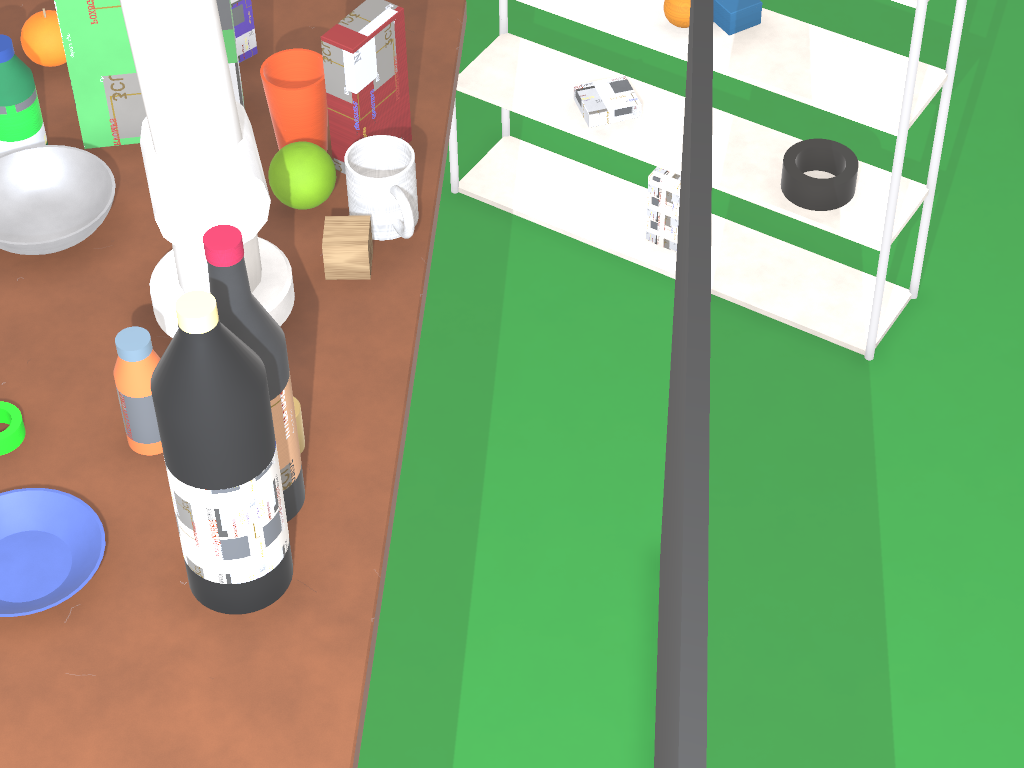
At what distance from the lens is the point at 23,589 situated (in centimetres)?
176.0

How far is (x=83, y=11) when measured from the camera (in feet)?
6.729

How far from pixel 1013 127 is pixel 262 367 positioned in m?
2.356

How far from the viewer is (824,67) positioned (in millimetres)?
3068

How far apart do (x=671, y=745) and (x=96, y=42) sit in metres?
0.896

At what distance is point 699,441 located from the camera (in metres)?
1.721

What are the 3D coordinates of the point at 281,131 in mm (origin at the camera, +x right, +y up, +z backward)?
(-230, 252, -2108)

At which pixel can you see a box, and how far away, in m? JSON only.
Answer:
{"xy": [366, 77], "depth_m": 2.048}

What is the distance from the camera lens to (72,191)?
2108mm

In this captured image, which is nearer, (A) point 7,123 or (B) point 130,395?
(B) point 130,395

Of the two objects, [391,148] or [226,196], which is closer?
[226,196]

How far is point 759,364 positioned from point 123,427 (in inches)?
61.54

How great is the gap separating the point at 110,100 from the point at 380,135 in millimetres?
290

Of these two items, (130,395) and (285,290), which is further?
(285,290)

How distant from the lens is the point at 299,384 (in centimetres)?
192.8

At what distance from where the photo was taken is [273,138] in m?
2.177

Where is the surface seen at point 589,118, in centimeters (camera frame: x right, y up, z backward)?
(12.1, 41.6, -331.0)

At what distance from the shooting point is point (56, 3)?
2040 millimetres

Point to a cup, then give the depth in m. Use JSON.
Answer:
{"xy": [296, 96], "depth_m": 2.064}
